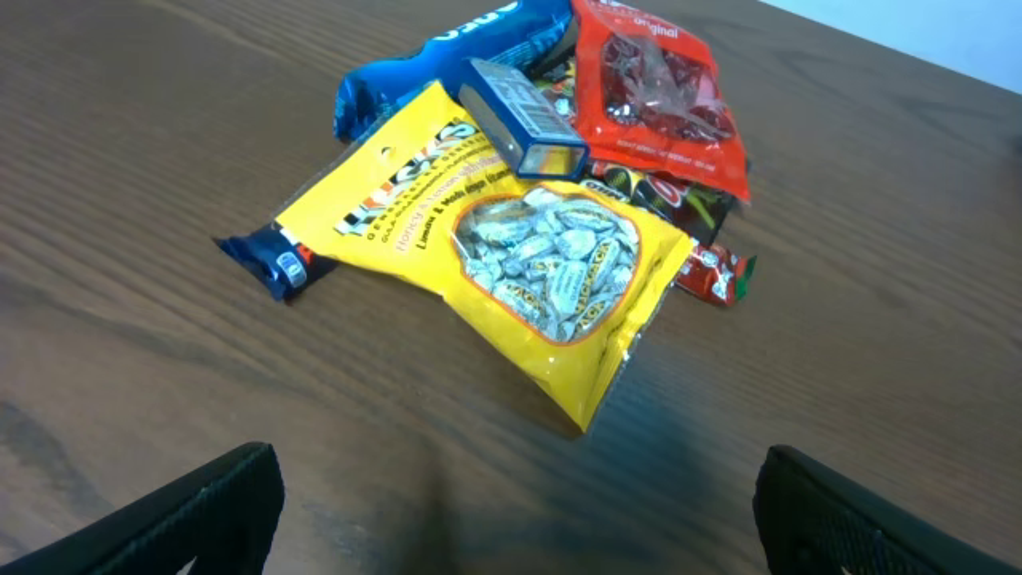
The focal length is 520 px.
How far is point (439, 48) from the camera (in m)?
0.28
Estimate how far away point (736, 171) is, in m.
0.29
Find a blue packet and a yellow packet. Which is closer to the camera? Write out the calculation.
Blue packet: pixel (513, 34), depth ≈ 30.3 cm
Yellow packet: pixel (551, 262), depth ≈ 22.3 cm
Compare the depths: 22.3 < 30.3
Answer: yellow packet
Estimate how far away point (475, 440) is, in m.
0.21
